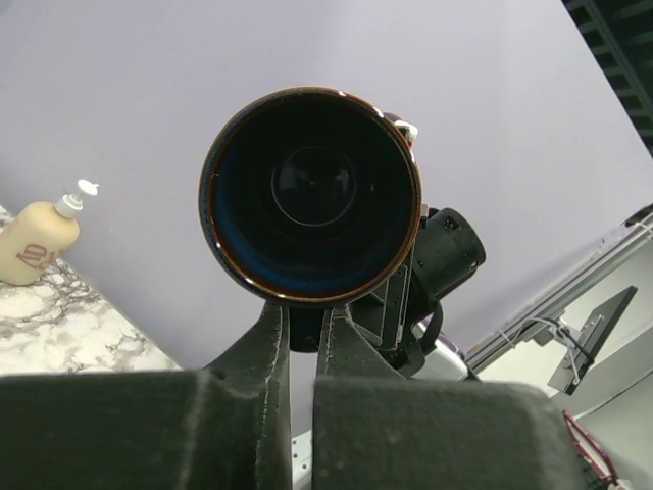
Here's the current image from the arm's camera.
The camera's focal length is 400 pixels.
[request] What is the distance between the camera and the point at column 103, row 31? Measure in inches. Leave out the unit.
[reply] 26.2
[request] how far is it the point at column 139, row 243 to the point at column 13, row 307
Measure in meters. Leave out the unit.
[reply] 0.233
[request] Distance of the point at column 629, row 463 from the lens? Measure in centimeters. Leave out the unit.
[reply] 211.5
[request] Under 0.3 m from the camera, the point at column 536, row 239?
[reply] no
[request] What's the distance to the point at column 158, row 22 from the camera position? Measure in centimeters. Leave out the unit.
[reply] 66.4
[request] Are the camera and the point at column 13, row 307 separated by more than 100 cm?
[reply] no
